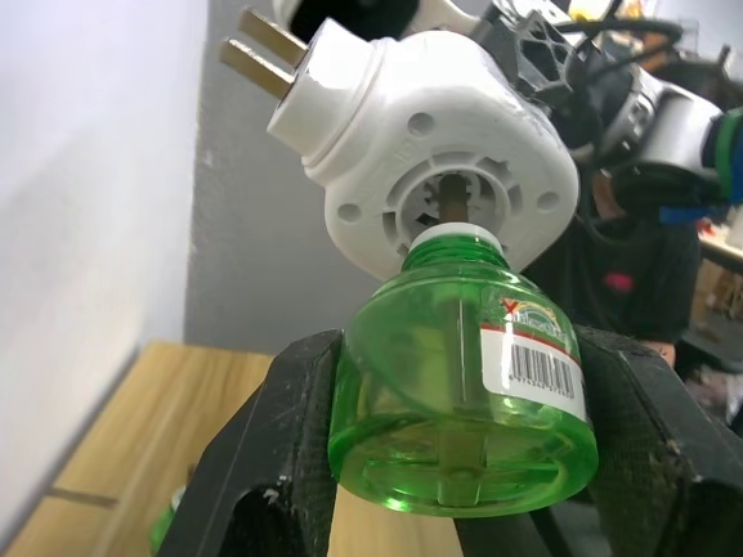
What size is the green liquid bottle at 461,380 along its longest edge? It's about 5.5 cm long.
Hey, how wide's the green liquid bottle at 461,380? Somewhere near 3.8 cm.
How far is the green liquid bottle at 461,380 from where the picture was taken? I'd estimate 6.7 cm.
